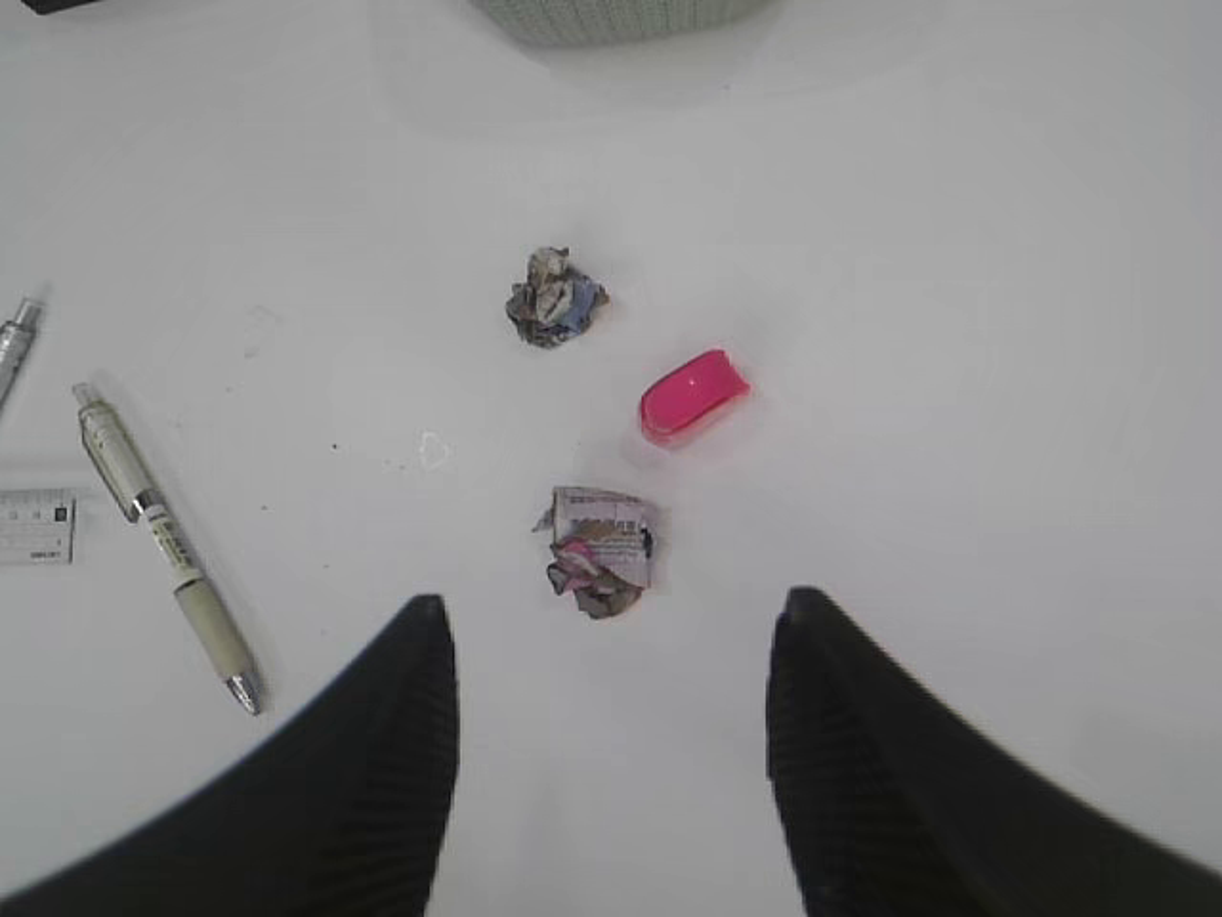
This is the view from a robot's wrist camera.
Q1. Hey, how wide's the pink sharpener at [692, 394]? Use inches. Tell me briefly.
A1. Best guess: 0.8 inches.

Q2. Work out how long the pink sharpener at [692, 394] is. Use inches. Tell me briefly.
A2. Roughly 1.5 inches.

